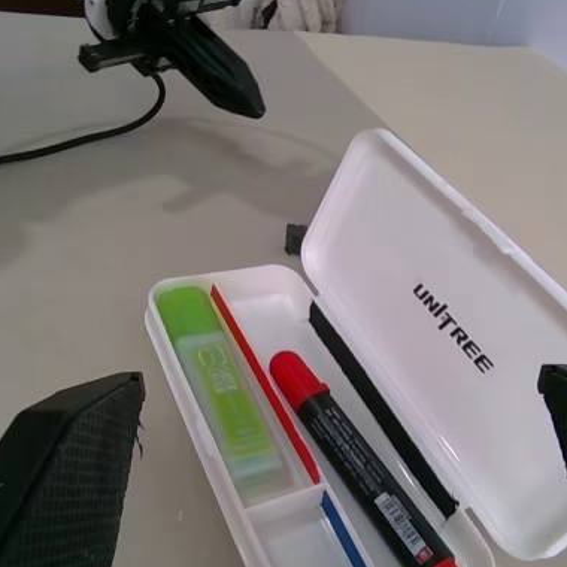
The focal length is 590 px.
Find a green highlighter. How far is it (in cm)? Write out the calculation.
Location: (194, 330)
Edge pixels: (195, 394), (240, 374)
Size in the image = √((240 − 195)² + (394 − 374)²) = 49 px
True size ≈ 2.3 cm
Depth = focal length × true size / size in the image = 590 × 2.3 / 49 = 27.7 cm
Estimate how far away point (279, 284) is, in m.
0.34
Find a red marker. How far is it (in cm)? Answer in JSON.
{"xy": [427, 558], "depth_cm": 22.8}
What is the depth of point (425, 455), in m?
0.27
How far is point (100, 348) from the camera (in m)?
0.30
